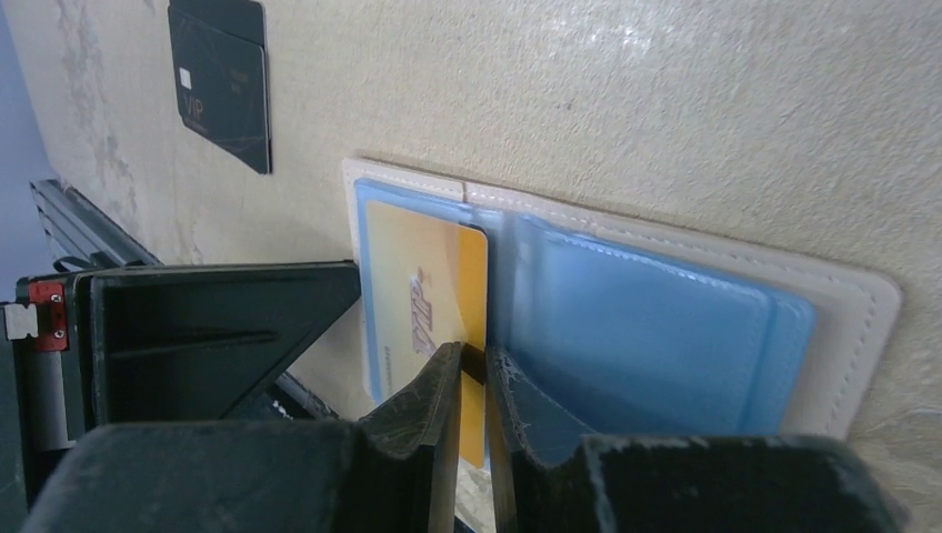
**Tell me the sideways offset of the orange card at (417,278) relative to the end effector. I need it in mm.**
19 mm to the left, more or less.

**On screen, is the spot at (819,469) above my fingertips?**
No.

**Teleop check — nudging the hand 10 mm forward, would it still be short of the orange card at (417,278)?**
Yes

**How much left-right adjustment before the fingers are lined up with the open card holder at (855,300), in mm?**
Looks like 74 mm to the right.

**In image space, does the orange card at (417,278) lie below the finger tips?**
No.

